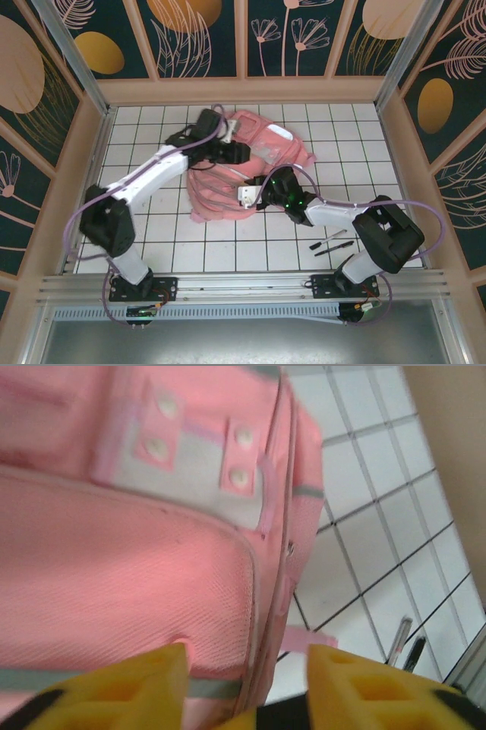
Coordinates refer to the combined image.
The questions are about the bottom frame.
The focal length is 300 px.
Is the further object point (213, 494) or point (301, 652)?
point (301, 652)

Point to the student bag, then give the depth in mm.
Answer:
[114, 571], 173 mm

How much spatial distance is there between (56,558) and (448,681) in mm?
561

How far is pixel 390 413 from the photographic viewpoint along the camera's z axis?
0.474m

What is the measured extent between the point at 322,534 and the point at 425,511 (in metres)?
0.246

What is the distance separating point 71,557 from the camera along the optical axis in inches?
6.43

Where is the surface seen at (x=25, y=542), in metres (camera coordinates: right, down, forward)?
(-0.112, -0.004, 0.153)

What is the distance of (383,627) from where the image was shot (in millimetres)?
401

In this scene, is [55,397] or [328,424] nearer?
[55,397]

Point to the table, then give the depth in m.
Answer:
(357, 563), 0.390 m

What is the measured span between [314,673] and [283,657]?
24.2 cm

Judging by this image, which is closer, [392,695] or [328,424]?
[392,695]

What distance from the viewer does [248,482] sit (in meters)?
0.229

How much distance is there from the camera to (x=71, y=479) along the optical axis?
170mm

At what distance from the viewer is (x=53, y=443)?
0.171 meters

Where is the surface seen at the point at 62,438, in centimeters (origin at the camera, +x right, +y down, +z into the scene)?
(-10.4, -6.5, 17.3)

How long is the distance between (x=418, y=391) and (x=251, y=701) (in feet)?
1.981

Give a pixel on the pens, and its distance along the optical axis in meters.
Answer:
(414, 655), 0.421 meters

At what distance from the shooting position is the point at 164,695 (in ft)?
0.212

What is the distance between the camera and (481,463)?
0.515 metres
